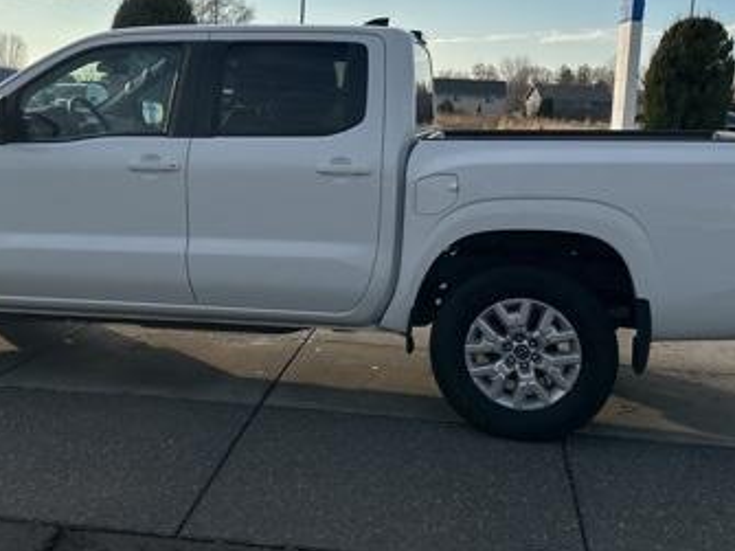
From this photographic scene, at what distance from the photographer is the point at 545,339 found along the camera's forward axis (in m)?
5.03

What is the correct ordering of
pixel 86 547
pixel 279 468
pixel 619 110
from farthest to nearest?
pixel 619 110
pixel 279 468
pixel 86 547

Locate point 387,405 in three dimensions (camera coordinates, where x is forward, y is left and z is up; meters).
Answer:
(5.62, -0.10, -0.69)

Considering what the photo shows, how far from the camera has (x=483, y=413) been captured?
508cm

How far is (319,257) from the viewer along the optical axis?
5.12 meters

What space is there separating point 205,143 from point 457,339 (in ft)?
5.22

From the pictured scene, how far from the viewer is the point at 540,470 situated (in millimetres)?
4768

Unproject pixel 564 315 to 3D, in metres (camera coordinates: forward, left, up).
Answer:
(4.98, -0.93, -0.18)

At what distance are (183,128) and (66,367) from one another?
1.72 metres

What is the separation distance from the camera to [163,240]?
17.2 ft

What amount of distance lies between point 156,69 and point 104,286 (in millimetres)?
1175

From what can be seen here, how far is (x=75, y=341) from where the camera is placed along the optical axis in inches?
261

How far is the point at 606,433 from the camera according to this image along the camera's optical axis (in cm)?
536

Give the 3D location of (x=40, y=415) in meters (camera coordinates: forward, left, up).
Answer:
(5.15, 1.64, -0.70)

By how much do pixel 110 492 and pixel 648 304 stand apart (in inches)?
102

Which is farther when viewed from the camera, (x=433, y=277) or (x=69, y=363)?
(x=69, y=363)

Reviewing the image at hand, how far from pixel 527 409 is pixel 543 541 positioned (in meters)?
1.07

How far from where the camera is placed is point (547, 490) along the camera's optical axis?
179 inches

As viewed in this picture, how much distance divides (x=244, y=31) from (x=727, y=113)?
466 inches

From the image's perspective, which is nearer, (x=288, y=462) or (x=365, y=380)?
(x=288, y=462)

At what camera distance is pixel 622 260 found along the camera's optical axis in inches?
199

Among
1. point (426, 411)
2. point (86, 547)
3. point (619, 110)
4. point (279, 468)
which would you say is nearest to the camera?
point (86, 547)

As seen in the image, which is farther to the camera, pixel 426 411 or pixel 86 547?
pixel 426 411
